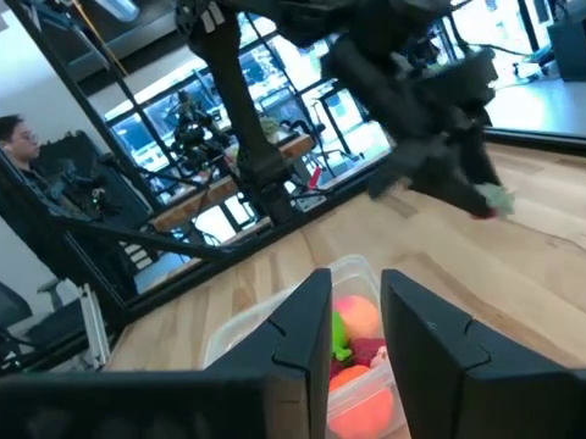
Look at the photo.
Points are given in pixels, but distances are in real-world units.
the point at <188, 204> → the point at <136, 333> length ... 27.2 inches.
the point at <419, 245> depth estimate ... 18.6 inches.
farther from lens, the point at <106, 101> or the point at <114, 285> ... The point at <106, 101>.
